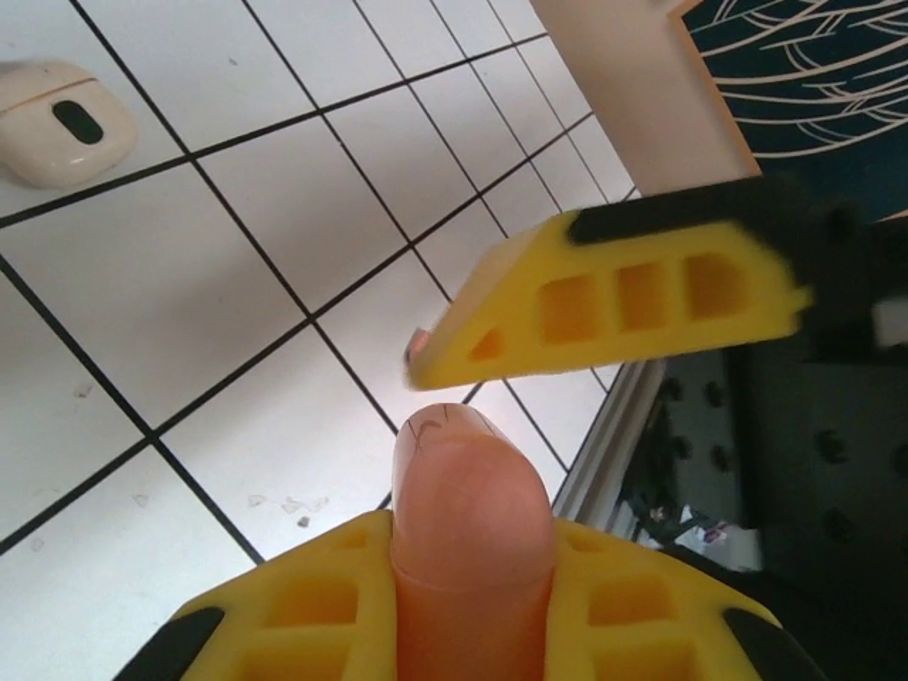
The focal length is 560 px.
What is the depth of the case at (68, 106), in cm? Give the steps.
Actual span ≈ 5.1 cm
Edges: (68, 64), (68, 186)
Span in pixels = 186 − 64 = 122 px
Distance = focal length × actual span / span in pixels = 560 × 5.1 / 122 = 23.4 cm
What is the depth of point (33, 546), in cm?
19.4
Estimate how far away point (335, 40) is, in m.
0.380
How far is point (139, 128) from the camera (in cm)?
26.6
